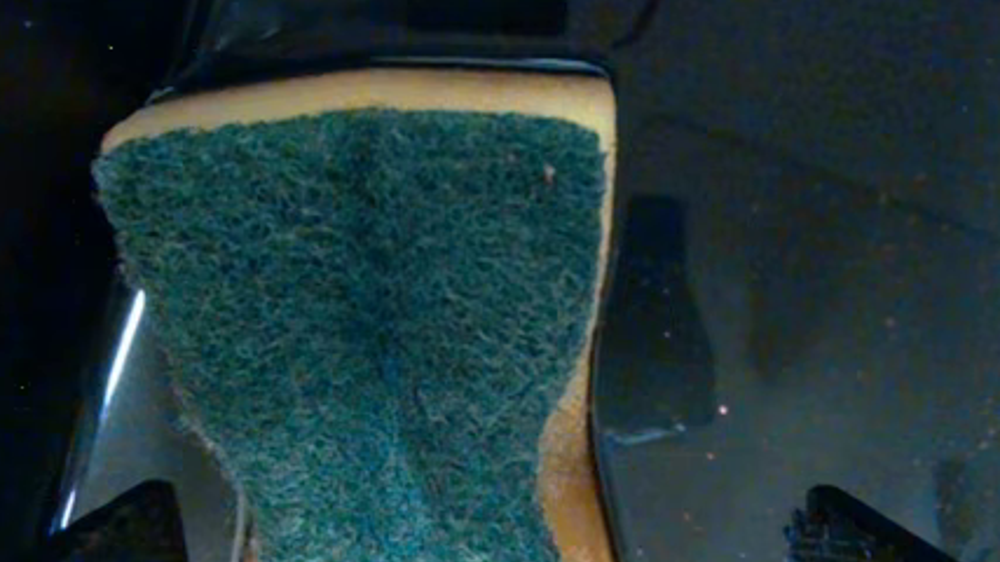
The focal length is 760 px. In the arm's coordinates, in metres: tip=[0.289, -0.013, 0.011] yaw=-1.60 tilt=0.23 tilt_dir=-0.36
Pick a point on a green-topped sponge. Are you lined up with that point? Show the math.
Green-topped sponge: pixel (378, 373)
Spot straight below the gripper: (480, 525)
Gap right in the image: about -0.012 m
Gap up in the image: about 0.022 m
Image right, in the arm's axes = (cos(yaw), sin(yaw)) = (cos(-1.60), sin(-1.60)) = (-0.029, -1.000)
Image up, in the arm's axes = (-sin(yaw), cos(yaw)) = (1.000, -0.029)
Move = gap right * image right + gap up * image up = -0.012 * (-0.029, -1.000) + 0.022 * (1.000, -0.029) = (0.022, 0.011) m
Goal = tip + move = (0.289, -0.013) + (0.022, 0.011) = (0.311, -0.002) m
Length of the move = sqrt(0.022^2 + 0.011^2) = 0.025 m
Lined up (within 0.02 m)? 0.025 >= 0.02, so no
